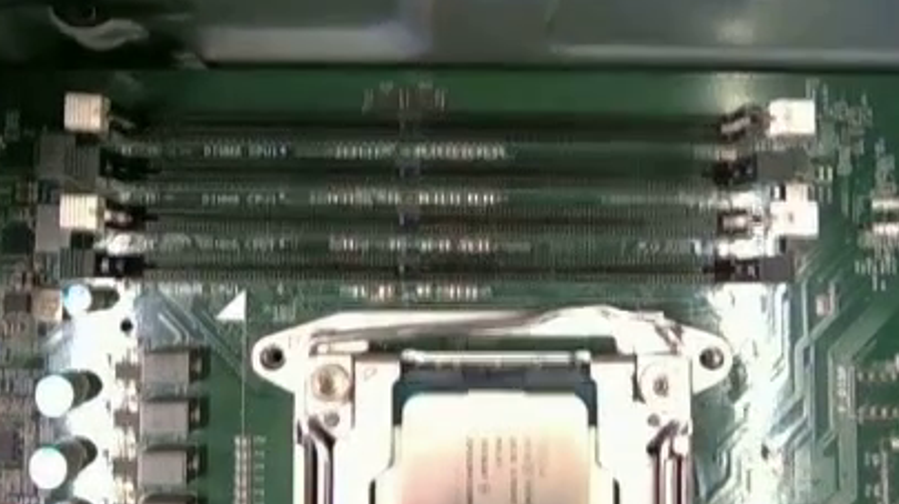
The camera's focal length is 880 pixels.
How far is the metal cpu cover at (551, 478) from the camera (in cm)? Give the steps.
Actual size ≈ 8.2 cm
Edge pixels: (294, 478), (691, 478)
Size in pixels = 691 - 294 = 397 px
Distance from the camera = focal length · actual size / size in pixels = 880 · 8.2 / 397 = 18.2 cm
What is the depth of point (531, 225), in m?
0.190
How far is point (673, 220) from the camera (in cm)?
18.9
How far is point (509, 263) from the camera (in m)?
0.189
